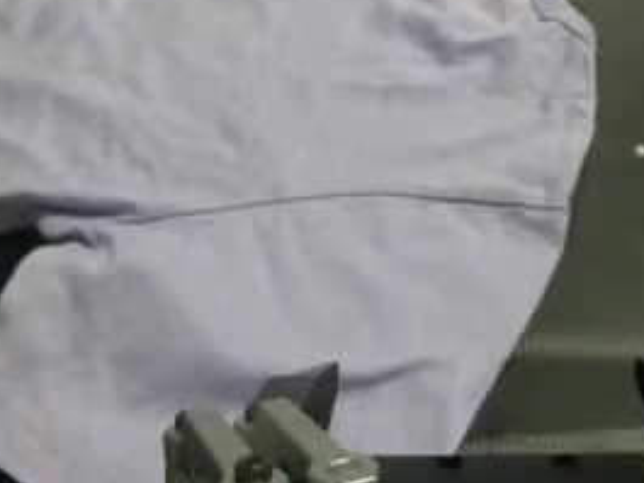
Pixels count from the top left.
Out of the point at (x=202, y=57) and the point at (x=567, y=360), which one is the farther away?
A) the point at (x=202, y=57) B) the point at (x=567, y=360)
A
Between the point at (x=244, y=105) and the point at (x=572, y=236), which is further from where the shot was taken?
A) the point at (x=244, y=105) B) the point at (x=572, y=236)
A
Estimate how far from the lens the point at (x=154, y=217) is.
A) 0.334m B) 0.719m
A
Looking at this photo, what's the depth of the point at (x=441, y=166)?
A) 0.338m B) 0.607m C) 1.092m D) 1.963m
A
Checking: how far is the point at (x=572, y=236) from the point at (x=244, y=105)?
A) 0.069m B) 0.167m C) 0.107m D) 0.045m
B
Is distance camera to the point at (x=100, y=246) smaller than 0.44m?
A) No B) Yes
B
